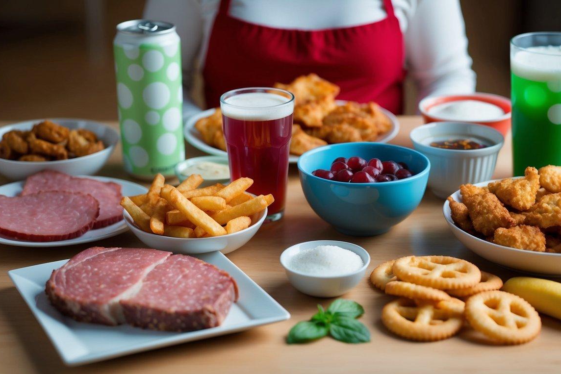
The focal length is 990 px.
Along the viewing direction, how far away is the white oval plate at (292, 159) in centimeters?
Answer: 118.1 cm
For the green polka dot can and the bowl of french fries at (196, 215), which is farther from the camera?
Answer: the green polka dot can
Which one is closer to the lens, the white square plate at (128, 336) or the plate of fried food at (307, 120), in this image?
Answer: the white square plate
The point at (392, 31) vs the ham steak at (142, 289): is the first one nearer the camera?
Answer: no
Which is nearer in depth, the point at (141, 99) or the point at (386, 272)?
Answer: the point at (386, 272)
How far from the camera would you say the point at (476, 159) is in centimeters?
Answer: 109.2 cm
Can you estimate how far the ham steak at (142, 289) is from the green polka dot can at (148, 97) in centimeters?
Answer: 32.2 cm
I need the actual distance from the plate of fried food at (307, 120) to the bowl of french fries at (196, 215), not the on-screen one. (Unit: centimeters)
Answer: 34.7 cm
